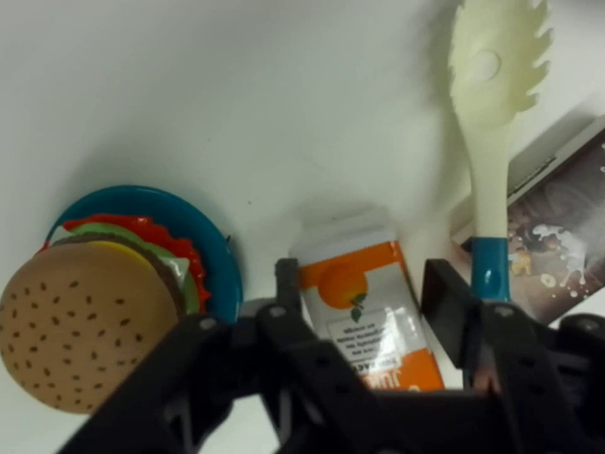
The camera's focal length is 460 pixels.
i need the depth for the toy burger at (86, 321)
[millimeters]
150 mm
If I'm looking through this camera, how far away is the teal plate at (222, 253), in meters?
0.198 m
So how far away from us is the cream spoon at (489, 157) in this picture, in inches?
7.2 in
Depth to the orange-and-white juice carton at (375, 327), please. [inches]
7.1 in
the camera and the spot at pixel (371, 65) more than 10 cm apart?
yes
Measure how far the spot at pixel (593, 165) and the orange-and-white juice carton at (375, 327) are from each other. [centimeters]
9.8 cm
